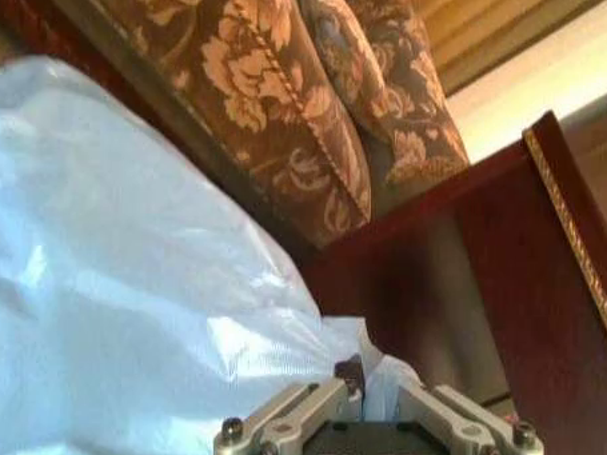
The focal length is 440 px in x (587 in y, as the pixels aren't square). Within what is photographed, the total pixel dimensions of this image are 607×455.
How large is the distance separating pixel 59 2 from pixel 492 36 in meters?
2.913

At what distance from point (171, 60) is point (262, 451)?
69.5 centimetres

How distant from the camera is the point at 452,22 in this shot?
291.7 cm

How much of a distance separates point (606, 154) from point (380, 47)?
1486mm

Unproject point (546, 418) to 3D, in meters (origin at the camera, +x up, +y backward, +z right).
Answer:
(-0.164, -0.472, 0.278)

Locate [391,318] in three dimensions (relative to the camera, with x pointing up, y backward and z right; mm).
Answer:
(-96, -608, 126)

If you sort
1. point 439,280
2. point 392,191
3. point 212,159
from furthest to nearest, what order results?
point 392,191 > point 212,159 > point 439,280

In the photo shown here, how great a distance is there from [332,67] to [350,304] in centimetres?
58.7

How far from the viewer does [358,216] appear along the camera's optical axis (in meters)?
1.169

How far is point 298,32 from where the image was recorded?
0.890 metres

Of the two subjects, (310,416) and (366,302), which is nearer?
(310,416)

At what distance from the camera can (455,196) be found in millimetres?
623

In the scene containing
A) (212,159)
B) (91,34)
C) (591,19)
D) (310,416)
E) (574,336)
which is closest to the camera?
(310,416)

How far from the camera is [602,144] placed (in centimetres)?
213.1

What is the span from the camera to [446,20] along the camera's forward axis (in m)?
2.905

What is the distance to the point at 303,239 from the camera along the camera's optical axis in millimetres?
1125

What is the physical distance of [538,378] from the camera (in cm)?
49.1

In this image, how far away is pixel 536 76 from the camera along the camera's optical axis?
238.7cm

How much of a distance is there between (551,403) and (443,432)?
0.431 meters

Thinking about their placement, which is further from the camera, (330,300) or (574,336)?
(330,300)

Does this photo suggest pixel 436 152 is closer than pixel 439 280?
No

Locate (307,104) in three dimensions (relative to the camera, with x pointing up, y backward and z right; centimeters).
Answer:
(19.2, -90.7, 1.1)

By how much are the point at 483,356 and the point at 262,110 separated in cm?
53.5
